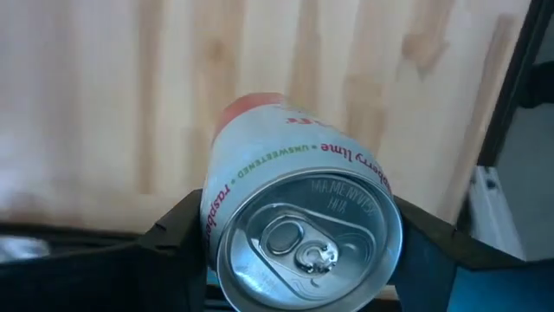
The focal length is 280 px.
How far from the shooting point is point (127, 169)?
26.8 centimetres

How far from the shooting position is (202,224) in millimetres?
81

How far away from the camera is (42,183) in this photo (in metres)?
0.270

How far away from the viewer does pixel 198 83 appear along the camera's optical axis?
0.247 metres

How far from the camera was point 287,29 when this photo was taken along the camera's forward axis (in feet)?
0.777

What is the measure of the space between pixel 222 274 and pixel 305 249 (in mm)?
24

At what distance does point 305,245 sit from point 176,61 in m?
0.218

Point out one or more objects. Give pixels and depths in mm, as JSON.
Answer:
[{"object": "can", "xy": [298, 216], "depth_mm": 77}]

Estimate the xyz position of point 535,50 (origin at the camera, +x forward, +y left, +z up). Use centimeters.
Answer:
(24.6, -22.6, 9.5)

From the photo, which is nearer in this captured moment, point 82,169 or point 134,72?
point 134,72

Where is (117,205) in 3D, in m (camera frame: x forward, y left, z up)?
(0.279, 0.162, -0.047)

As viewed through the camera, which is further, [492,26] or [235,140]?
[492,26]

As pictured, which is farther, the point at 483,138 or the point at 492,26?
the point at 483,138

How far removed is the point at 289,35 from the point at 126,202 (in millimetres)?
222

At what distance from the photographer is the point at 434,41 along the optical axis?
0.242 m

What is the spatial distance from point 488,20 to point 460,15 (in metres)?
0.026

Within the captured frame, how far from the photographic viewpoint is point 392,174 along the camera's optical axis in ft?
0.906

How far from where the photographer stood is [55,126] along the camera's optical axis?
25.4 centimetres
